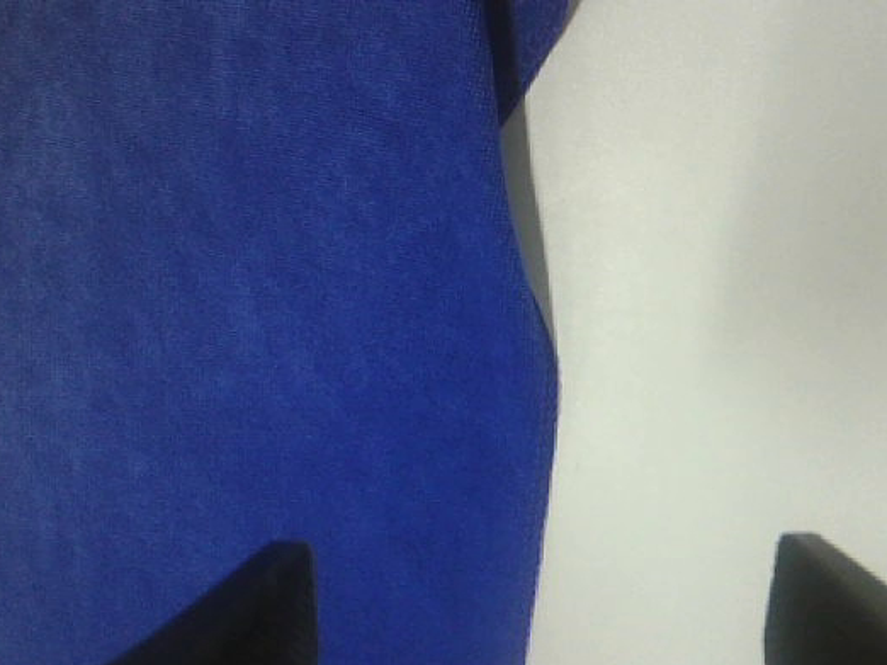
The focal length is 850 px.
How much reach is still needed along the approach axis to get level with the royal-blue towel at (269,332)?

approximately 17.7 centimetres

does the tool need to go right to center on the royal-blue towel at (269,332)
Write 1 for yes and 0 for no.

0

